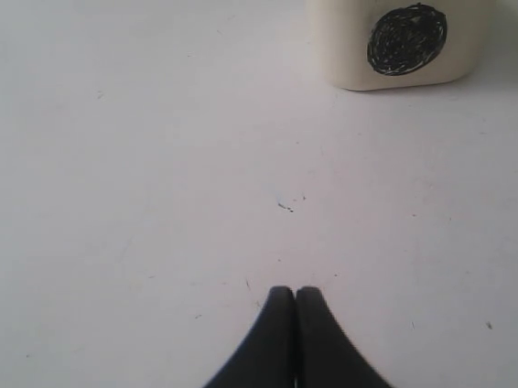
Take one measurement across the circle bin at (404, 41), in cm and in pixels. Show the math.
True size: about 14.4 cm
Edge pixels: (316, 45), (481, 45)
Size in pixels = 481 - 316 = 165 px
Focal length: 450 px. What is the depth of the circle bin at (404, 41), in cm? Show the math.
Depth = focal length * true size / size in pixels = 450 * 14.4 / 165 = 39.3 cm
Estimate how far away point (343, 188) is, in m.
0.33
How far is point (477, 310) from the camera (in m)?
0.25
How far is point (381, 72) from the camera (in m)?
0.40
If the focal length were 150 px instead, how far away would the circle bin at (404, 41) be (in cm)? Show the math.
Depth = focal length * true size / size in pixels = 150 * 14.4 / 165 = 13.1 cm
